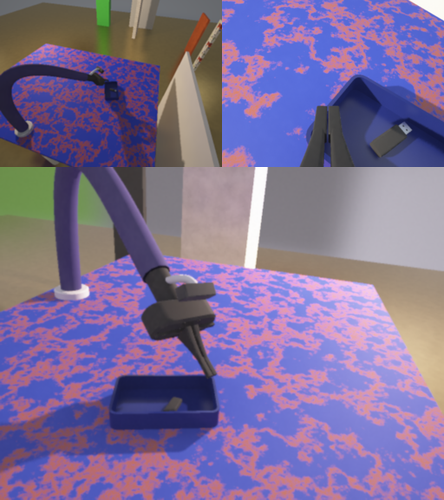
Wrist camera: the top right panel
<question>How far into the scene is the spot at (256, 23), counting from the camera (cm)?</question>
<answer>26.6</answer>
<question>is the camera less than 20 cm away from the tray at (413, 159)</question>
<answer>yep</answer>
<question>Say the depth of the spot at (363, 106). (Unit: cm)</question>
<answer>18.5</answer>
